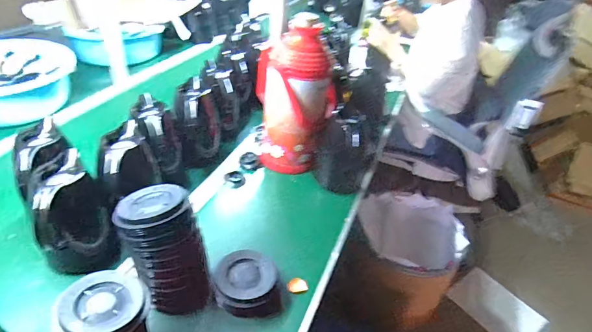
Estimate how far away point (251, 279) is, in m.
0.682
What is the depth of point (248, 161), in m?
1.002
